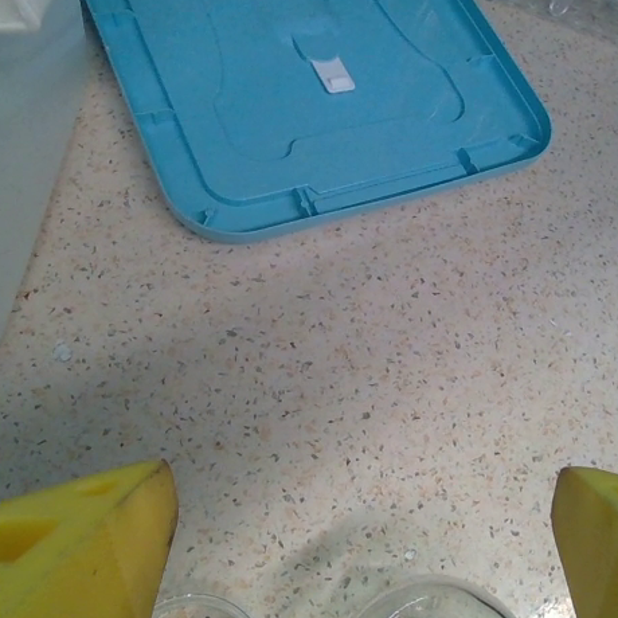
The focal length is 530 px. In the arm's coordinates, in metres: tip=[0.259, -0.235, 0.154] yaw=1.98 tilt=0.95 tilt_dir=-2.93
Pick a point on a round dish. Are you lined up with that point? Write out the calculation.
Round dish: pixel (430, 601)
Where the gripper would land if lowered vertically: (276, 528)
Gap right in the image ≈ 0.067 m
Gap up in the image ≈ -0.027 m
Image right, in the arm's axes = (cos(yaw), sin(yaw)) = (cos(1.98), sin(1.98)) = (-0.398, 0.917)
Image up, in the arm's axes = (-sin(yaw), cos(yaw)) = (-0.917, -0.398)
Move = gap right * image right + gap up * image up = 0.067 * (-0.398, 0.917) + (-0.027) * (-0.917, -0.398) = (-0.002, 0.072) m
Target = tip + move = (0.259, -0.235) + (-0.002, 0.072) = (0.257, -0.163) m
Distance to move = sqrt((-0.002)^2 + 0.072^2) = 0.072 m
Lined up (within 0.02 m)? 0.072 >= 0.02, so no
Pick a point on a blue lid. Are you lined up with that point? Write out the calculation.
Blue lid: pixel (316, 101)
Where the gripper would land if lowered vertically: (276, 528)
Gap right in the image ≈ 0.006 m
Gap up in the image ≈ 0.232 m
Image right, in the arm's axes = (cos(yaw), sin(yaw)) = (cos(1.98), sin(1.98)) = (-0.398, 0.917)
Image up, in the arm's axes = (-sin(yaw), cos(yaw)) = (-0.917, -0.398)
Move = gap right * image right + gap up * image up = 0.006 * (-0.398, 0.917) + 0.232 * (-0.917, -0.398) = (-0.215, -0.087) m
Target = tip + move = (0.259, -0.235) + (-0.215, -0.087) = (0.044, -0.322) m
Distance to move = sqrt((-0.215)^2 + (-0.087)^2) = 0.232 m
Lined up (within 0.02 m)? 0.232 >= 0.02, so no
